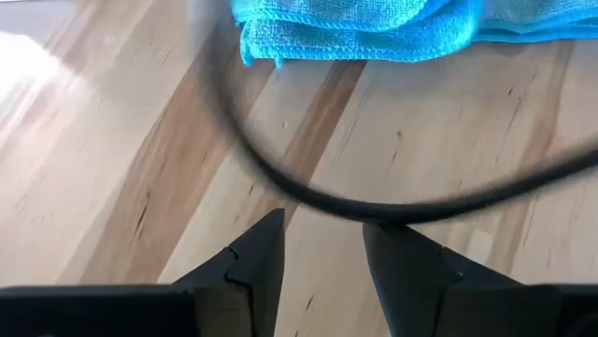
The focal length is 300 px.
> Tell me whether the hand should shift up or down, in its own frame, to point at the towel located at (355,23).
up
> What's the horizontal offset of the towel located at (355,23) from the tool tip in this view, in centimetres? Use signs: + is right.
1.6
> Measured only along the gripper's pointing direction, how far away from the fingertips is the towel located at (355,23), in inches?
2.6
